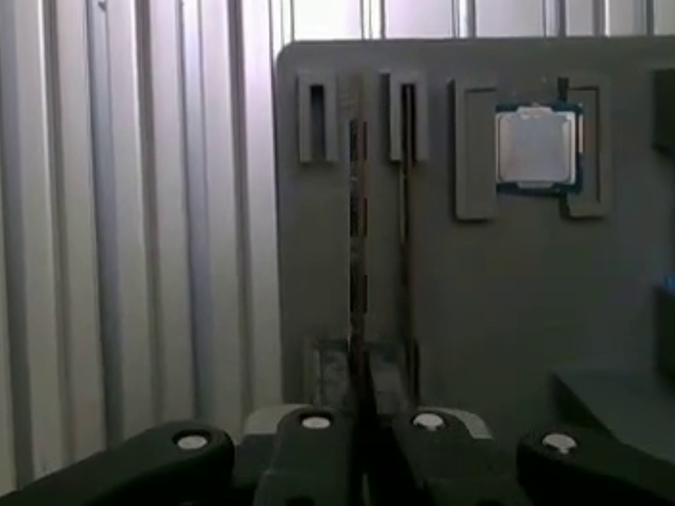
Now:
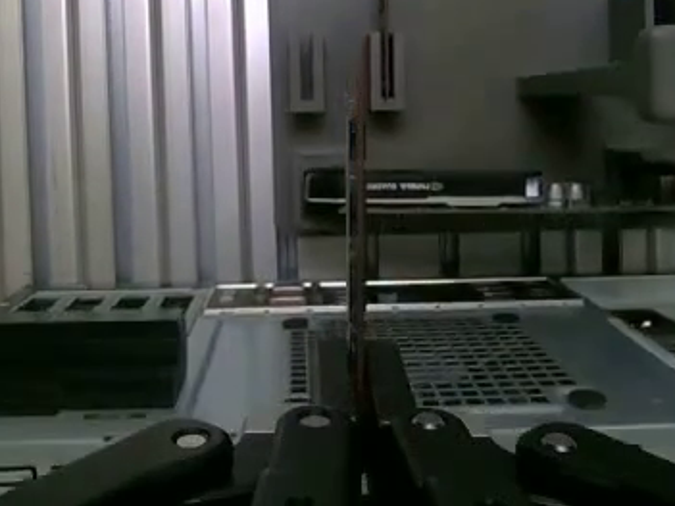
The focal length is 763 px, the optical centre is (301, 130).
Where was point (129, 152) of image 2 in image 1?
hidden
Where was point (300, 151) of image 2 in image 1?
hidden
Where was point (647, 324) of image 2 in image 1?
out of view
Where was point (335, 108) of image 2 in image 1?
hidden
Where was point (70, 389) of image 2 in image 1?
out of view
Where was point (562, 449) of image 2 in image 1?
on the gripper
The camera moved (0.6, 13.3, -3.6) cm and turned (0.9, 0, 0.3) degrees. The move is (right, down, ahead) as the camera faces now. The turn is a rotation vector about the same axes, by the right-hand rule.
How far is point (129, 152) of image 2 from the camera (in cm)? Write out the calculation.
Same point in image 1: hidden, so can't triangulate
Estimated depth ≈ 36.2 cm
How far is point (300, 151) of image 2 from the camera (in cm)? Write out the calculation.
Same point in image 1: hidden, so can't triangulate
Estimated depth ≈ 35.7 cm
